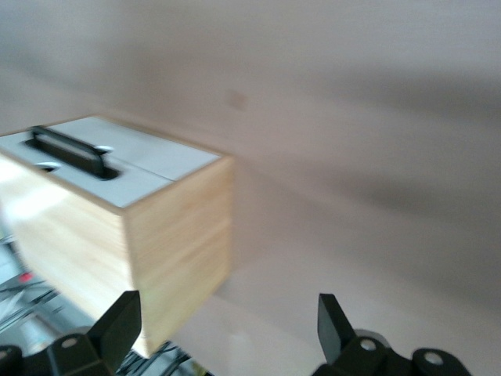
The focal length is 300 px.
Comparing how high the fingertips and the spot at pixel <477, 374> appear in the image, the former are higher.
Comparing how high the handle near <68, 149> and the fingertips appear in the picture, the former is higher.
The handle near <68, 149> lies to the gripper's left.
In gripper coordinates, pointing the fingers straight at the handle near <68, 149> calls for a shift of 23.9 cm to the left and 8.5 cm up.
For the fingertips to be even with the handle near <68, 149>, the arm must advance 26.2 cm.
